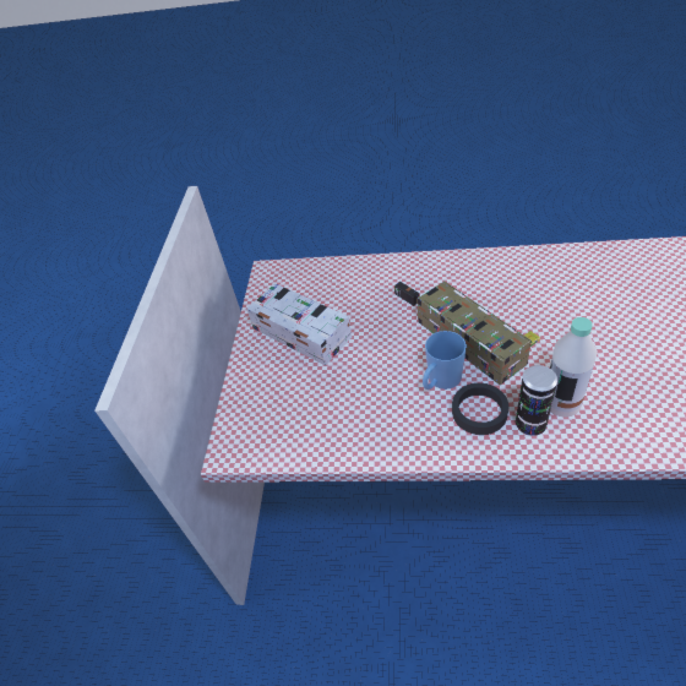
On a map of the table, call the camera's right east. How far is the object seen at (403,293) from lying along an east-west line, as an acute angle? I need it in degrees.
49
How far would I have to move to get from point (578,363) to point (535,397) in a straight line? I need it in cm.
8.6
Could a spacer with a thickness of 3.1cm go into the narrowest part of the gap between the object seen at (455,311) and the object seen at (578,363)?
Yes
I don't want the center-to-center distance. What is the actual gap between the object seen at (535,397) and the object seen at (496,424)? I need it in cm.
1.4
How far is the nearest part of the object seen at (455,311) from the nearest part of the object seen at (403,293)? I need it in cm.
4.2
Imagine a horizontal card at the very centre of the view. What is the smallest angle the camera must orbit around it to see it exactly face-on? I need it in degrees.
43
